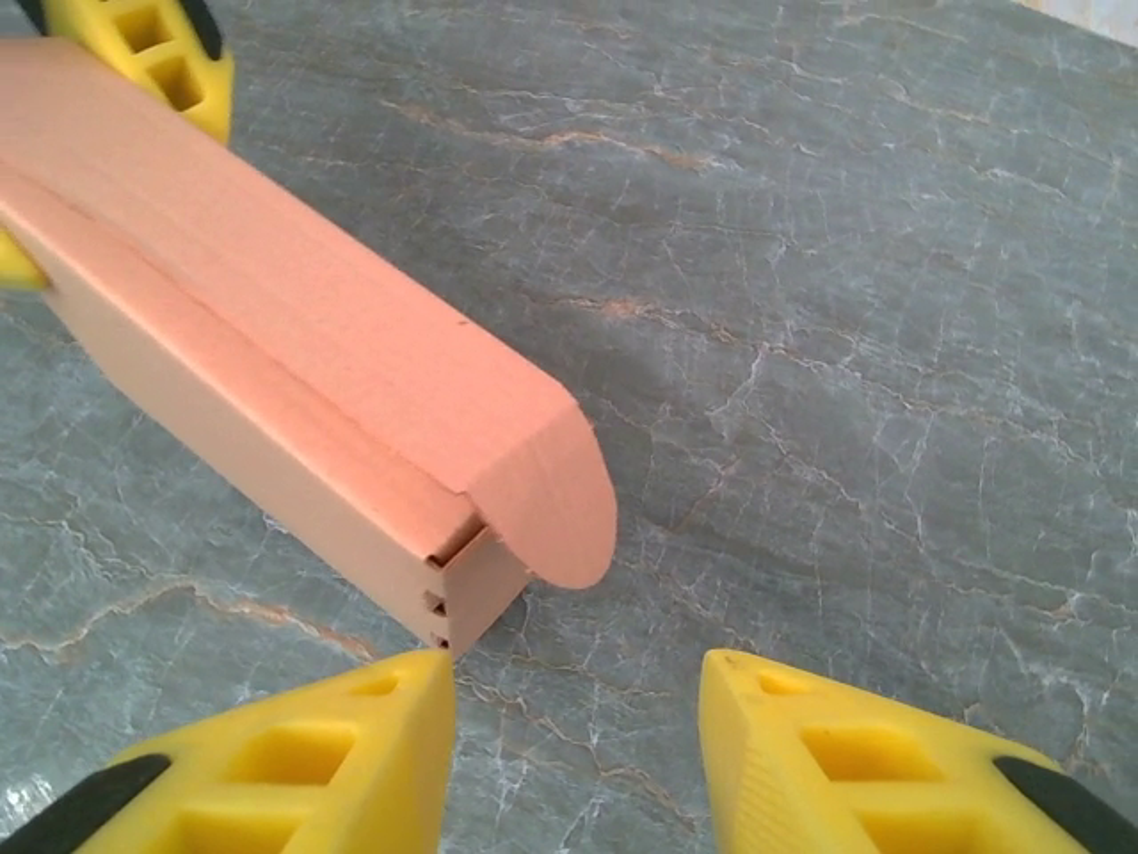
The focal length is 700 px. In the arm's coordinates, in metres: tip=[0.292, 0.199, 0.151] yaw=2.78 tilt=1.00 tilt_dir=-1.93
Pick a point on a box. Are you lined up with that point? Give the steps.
Box: pixel (267, 338)
Going straight down, the gripper lands at: (580, 772)
Offset right in the picture: about -0.056 m
Offset up in the picture: about 0.059 m
Picture right, in the arm's axes = (cos(yaw), sin(yaw)) = (cos(2.78), sin(2.78)) = (-0.935, 0.354)
Picture up, in the arm's axes = (-sin(yaw), cos(yaw)) = (-0.354, -0.935)
Move = offset right * picture right + offset up * picture up = -0.056 * (-0.935, 0.354) + 0.059 * (-0.354, -0.935) = (0.031, -0.075) m
Goal = tip + move = (0.292, 0.199) + (0.031, -0.075) = (0.323, 0.124) m
Distance to move = sqrt(0.031^2 + (-0.075)^2) = 0.081 m
Lined up (within 0.02 m)? 0.081 >= 0.02, so no
